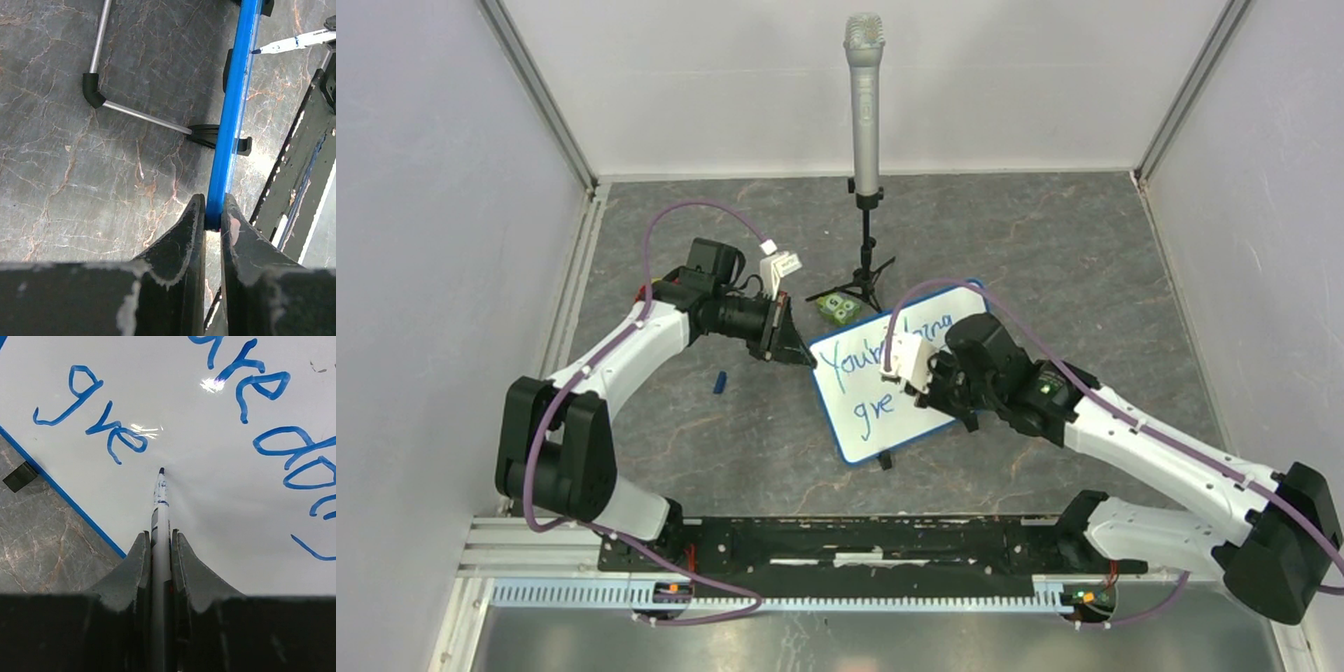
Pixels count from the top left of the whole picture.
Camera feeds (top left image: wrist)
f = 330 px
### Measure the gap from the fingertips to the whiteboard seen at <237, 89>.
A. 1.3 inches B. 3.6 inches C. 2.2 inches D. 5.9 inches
C

